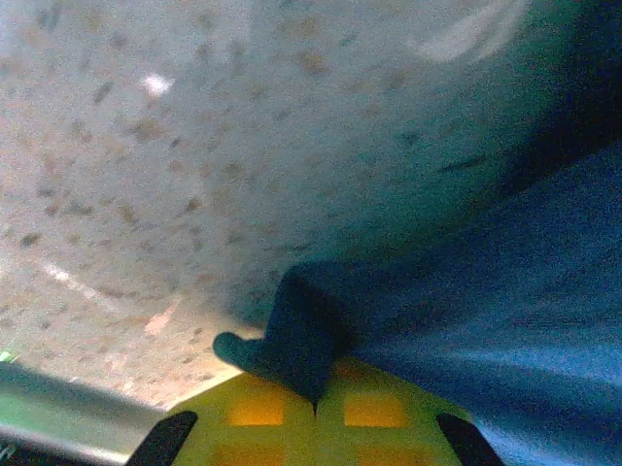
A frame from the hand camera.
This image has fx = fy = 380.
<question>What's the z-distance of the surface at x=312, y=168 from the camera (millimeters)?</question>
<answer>Approximately 62 mm.</answer>
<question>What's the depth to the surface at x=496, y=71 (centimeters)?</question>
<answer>5.2 cm.</answer>
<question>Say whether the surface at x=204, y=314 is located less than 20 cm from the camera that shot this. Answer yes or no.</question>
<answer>Yes.</answer>
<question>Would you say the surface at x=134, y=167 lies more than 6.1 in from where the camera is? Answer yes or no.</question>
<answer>No.</answer>
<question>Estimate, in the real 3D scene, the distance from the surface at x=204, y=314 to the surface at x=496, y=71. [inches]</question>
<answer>Around 2.8 in, point to point.</answer>
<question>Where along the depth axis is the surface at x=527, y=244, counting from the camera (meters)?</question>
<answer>Close to 0.066 m.</answer>
